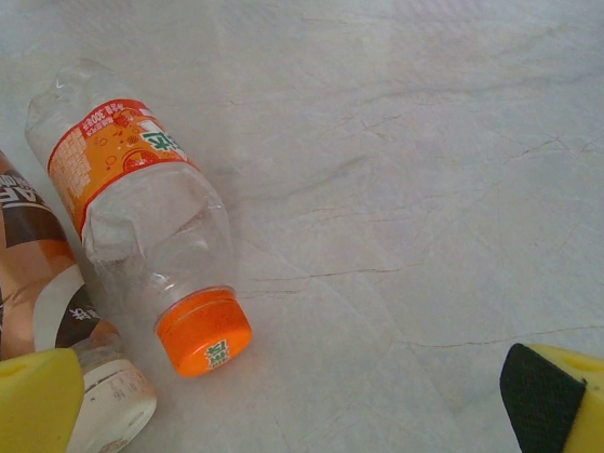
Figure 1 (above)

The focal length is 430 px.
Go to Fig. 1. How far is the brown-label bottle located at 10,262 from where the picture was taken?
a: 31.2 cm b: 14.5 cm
b
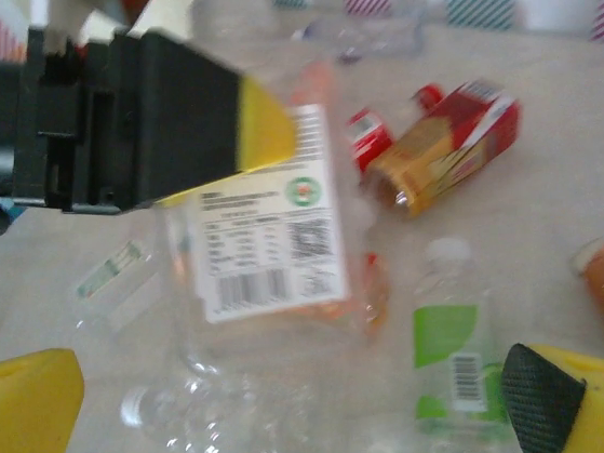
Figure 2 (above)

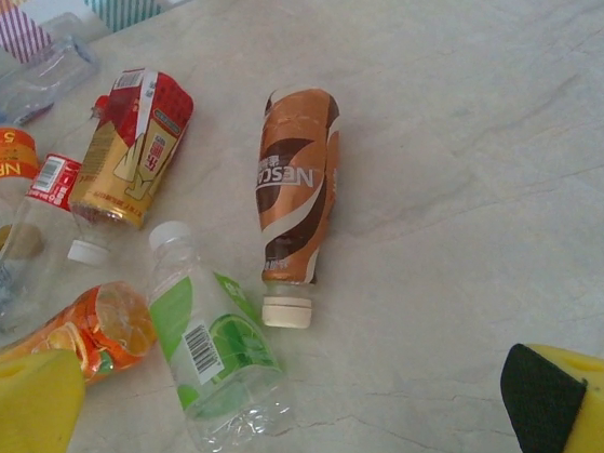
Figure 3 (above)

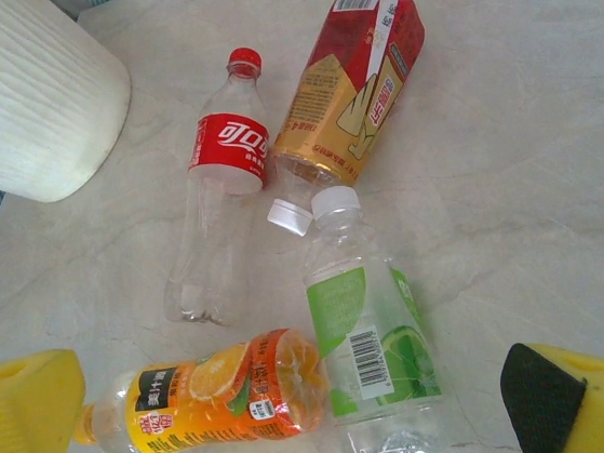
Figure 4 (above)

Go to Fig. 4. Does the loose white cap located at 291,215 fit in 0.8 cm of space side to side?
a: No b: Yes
a
